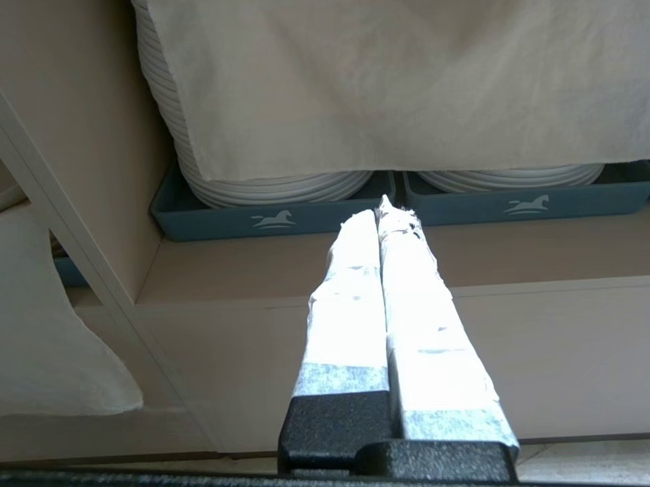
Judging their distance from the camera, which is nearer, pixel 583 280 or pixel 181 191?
pixel 583 280

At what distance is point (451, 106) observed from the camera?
0.356m

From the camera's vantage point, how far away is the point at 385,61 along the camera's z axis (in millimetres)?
340

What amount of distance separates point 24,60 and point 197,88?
0.121m

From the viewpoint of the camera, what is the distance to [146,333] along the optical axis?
1.451 ft

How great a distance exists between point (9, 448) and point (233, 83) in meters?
0.625

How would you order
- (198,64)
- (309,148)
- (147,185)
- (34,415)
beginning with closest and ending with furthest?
(198,64), (309,148), (147,185), (34,415)

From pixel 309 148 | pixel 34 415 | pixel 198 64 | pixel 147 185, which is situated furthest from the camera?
pixel 34 415

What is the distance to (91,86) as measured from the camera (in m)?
0.378

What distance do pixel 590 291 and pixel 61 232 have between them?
0.469 meters

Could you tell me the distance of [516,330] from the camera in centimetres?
42.2

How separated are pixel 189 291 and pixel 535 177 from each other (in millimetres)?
355

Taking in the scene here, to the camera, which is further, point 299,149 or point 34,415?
point 34,415

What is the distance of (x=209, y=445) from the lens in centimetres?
61.2

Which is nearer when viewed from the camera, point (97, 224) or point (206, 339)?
point (97, 224)

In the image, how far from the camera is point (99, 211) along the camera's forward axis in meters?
0.383

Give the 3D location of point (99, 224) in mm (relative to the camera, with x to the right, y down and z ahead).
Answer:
(-194, -17, 382)

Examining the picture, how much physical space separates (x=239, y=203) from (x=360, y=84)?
0.179 m

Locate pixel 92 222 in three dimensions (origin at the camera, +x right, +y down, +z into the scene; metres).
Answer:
(-0.195, -0.018, 0.372)

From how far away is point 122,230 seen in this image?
16.39 inches

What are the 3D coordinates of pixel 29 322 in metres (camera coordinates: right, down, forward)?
(-0.288, 0.078, 0.433)

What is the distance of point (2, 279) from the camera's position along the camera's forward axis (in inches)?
16.53

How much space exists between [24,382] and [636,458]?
79.5 cm
